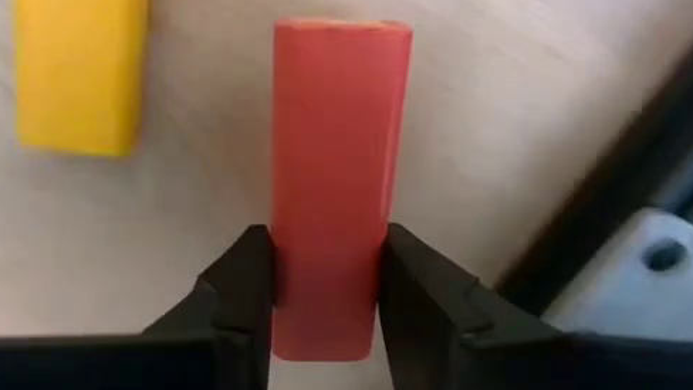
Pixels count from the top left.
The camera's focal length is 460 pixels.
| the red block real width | 0.9 inches |
